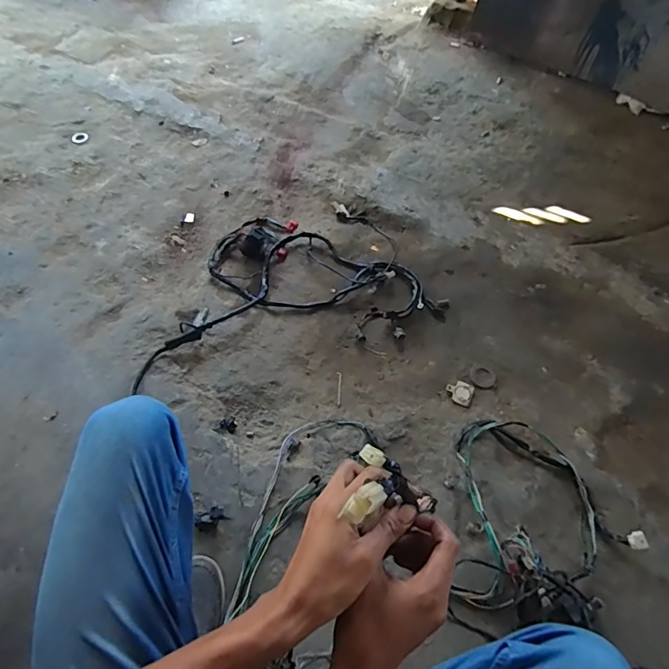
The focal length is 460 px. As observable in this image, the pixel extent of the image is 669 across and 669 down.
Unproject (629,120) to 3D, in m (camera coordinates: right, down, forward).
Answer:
(0.931, -0.676, 1.459)

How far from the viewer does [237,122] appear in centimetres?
140.0

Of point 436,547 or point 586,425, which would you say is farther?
point 586,425

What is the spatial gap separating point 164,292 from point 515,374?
0.82 metres

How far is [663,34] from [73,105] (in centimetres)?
176.4

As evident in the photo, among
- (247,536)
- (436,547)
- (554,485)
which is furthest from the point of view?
(554,485)

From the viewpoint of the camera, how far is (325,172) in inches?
51.18

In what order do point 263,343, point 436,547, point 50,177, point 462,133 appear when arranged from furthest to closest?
point 462,133
point 50,177
point 263,343
point 436,547

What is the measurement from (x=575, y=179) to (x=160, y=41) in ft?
4.87

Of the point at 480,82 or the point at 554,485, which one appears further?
the point at 480,82

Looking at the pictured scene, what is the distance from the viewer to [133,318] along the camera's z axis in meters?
1.01

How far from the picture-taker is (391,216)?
1218 mm

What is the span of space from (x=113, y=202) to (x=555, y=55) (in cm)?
146.6

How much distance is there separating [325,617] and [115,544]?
0.784 feet

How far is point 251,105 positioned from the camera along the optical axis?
57.87 inches

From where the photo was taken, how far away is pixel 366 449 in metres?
0.38

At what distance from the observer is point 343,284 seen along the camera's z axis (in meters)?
1.09

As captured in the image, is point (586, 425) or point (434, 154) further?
point (434, 154)

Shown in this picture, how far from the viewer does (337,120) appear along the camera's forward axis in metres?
1.45

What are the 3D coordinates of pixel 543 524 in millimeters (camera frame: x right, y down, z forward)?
(370, 337, 829)

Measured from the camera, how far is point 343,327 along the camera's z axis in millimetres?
1039

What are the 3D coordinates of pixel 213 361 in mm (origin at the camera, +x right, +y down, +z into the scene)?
(-260, 56, 968)

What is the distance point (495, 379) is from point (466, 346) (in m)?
0.10
